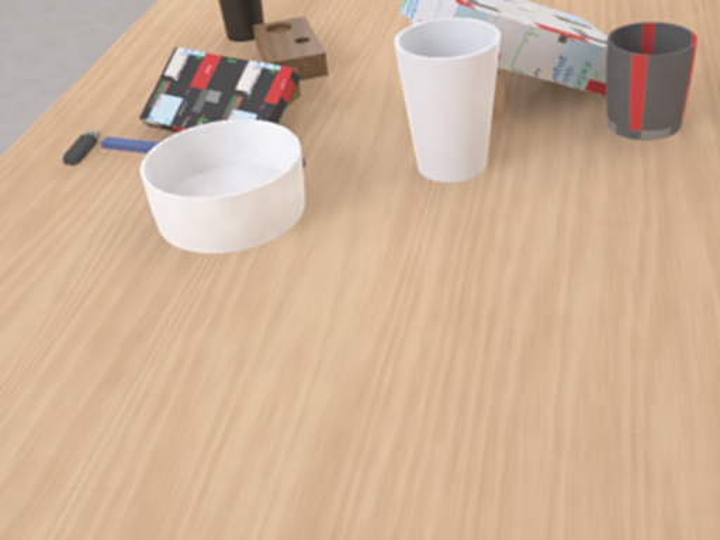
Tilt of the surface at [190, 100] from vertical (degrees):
56
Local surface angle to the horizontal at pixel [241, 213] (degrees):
88
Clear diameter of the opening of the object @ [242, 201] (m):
0.11
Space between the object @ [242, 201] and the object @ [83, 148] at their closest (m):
0.11
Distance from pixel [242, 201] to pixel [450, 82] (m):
0.17
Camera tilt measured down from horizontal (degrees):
36
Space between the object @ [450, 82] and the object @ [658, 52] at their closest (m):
0.10
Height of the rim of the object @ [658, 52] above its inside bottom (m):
0.07
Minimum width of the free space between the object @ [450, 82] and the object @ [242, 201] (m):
0.09
